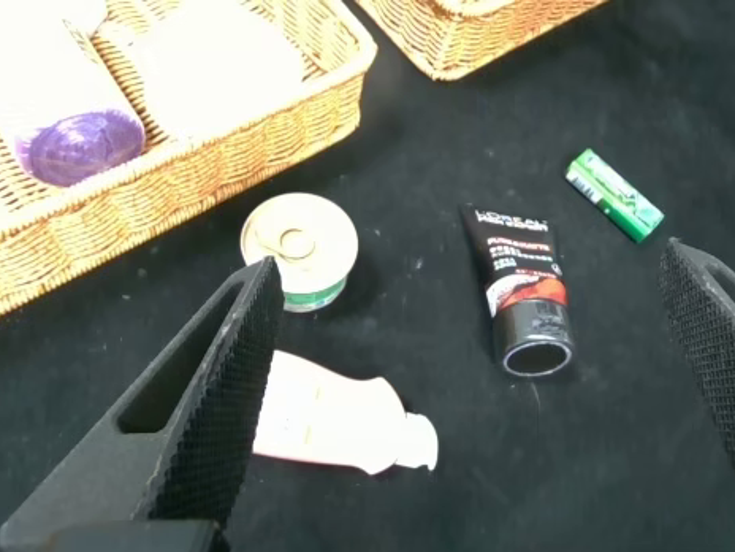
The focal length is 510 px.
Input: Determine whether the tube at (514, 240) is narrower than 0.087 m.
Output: Yes
